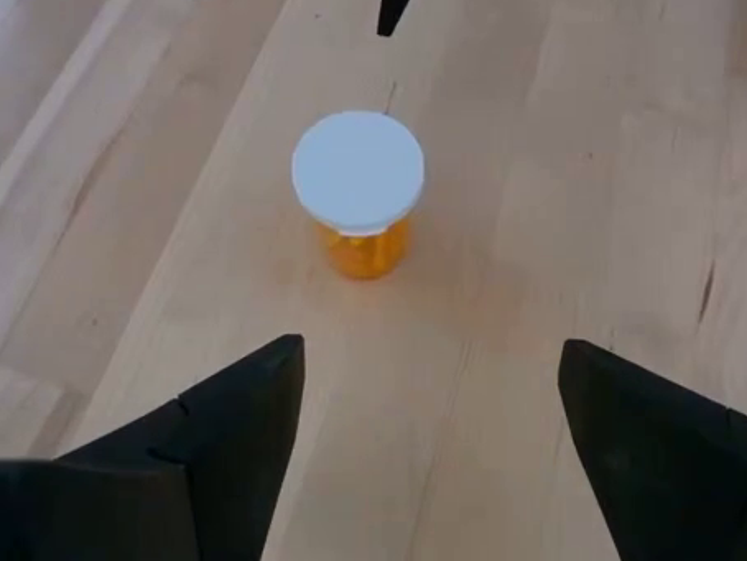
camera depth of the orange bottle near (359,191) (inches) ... 7
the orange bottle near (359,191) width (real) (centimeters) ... 4
